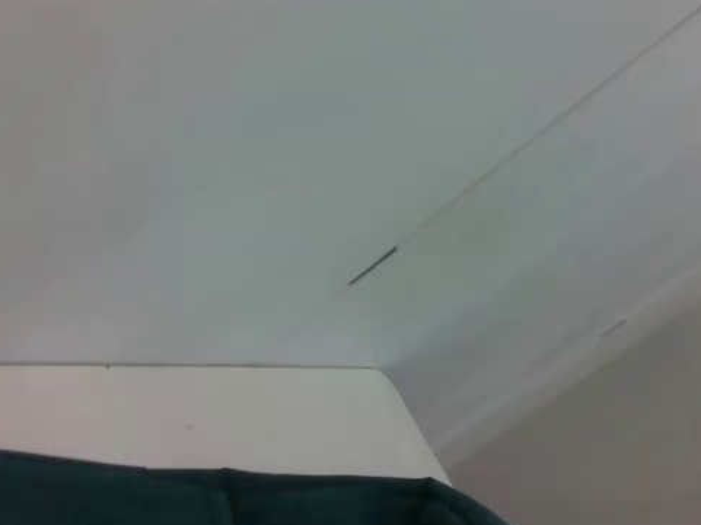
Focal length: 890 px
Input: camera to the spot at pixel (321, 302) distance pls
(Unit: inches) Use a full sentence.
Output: Along the camera's viewing axis, the spot at pixel (321, 302) is 24.4 in out.
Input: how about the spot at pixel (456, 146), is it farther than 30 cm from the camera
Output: Yes
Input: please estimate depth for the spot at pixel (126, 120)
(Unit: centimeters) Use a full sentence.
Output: From the lens, the spot at pixel (126, 120) is about 34.8 cm away.
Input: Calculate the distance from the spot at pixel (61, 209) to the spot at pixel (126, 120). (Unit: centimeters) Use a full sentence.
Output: A straight line from the spot at pixel (61, 209) to the spot at pixel (126, 120) would be 5.6 cm long.
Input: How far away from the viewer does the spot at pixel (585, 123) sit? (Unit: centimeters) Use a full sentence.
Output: Looking through the camera, the spot at pixel (585, 123) is about 57.6 cm away.
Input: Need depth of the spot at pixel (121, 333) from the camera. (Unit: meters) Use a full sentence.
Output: From the lens, the spot at pixel (121, 333) is about 0.508 m away.
